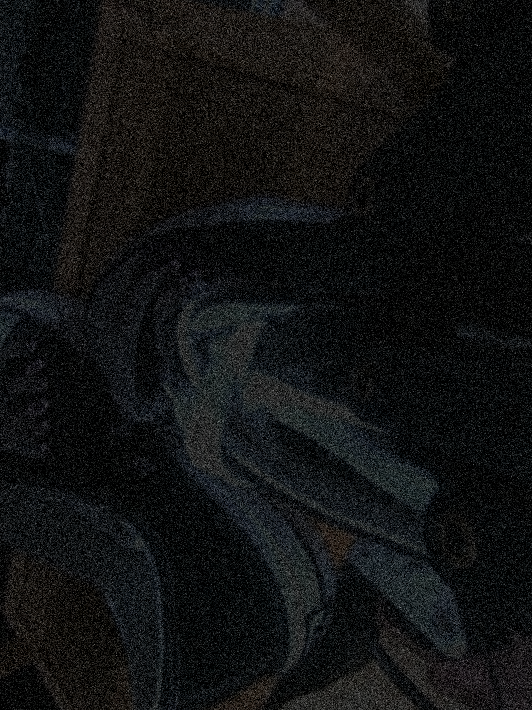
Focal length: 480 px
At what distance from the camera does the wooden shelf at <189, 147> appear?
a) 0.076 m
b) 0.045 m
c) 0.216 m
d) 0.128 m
c
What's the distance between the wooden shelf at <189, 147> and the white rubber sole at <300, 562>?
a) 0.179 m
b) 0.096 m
a
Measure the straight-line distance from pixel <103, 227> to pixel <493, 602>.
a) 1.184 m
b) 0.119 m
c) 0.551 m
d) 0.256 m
d
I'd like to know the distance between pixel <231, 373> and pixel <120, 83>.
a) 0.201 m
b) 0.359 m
a
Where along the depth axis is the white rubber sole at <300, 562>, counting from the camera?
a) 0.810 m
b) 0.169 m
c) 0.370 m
b
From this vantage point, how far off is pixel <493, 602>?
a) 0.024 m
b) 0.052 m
b
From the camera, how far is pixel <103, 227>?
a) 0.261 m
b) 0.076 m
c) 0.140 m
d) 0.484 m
a
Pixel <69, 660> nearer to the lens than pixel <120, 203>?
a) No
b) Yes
a
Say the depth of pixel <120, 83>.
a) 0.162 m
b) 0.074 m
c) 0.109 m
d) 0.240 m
d
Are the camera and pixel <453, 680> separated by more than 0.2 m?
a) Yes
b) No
a
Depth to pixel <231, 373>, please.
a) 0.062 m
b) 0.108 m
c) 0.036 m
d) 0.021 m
b
